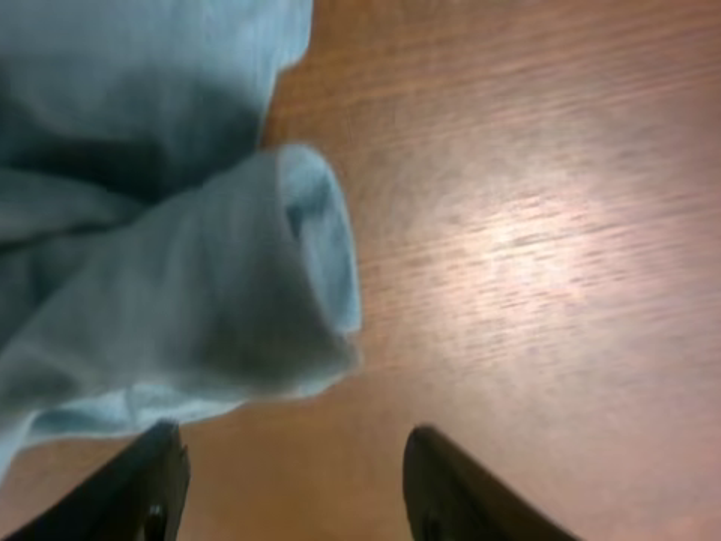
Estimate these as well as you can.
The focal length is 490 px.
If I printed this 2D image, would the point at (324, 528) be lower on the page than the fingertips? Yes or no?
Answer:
Yes.
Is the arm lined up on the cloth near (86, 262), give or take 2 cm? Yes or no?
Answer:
no
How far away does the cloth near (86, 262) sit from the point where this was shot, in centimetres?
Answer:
The cloth near (86, 262) sits about 10.9 cm away.
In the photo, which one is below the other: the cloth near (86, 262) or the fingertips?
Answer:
In the photo, the fingertips are below the cloth near (86, 262).
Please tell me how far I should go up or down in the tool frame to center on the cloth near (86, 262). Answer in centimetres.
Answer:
Move 2.7 cm up.
